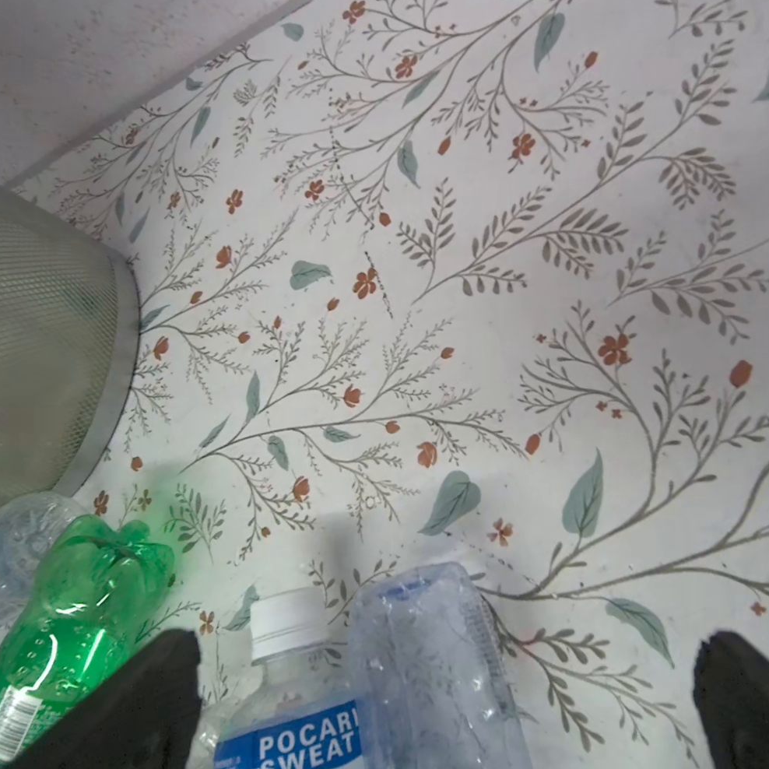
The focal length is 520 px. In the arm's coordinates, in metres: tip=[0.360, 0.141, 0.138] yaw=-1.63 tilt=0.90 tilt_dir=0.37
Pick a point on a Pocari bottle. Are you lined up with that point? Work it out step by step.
Pocari bottle: pixel (288, 757)
Where the gripper would land if it went straight down: (606, 610)
Offset right in the picture: about -0.100 m
Offset up in the picture: about -0.044 m
Picture right, in the arm's axes = (cos(yaw), sin(yaw)) = (cos(-1.63), sin(-1.63)) = (-0.059, -0.998)
Picture up, in the arm's axes = (-sin(yaw), cos(yaw)) = (0.998, -0.059)
Move = offset right * picture right + offset up * picture up = -0.100 * (-0.059, -0.998) + (-0.044) * (0.998, -0.059) = (-0.038, 0.102) m
Target = tip + move = (0.360, 0.141) + (-0.038, 0.102) = (0.322, 0.243) m
Distance to move = sqrt((-0.038)^2 + 0.102^2) = 0.109 m
Lined up (within 0.02 m)? 0.109 >= 0.02, so no
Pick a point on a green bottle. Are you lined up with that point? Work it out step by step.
Green bottle: pixel (101, 576)
Where the gripper would land if it went straight down: (606, 610)
Offset right in the picture: about -0.251 m
Offset up in the picture: about 0.007 m
Picture right, in the arm's axes = (cos(yaw), sin(yaw)) = (cos(-1.63), sin(-1.63)) = (-0.059, -0.998)
Picture up, in the arm's axes = (-sin(yaw), cos(yaw)) = (0.998, -0.059)
Move = offset right * picture right + offset up * picture up = -0.251 * (-0.059, -0.998) + 0.007 * (0.998, -0.059) = (0.022, 0.250) m
Target = tip + move = (0.360, 0.141) + (0.022, 0.250) = (0.382, 0.391) m
Distance to move = sqrt(0.022^2 + 0.250^2) = 0.251 m
Lined up (within 0.02 m)? 0.251 >= 0.02, so no
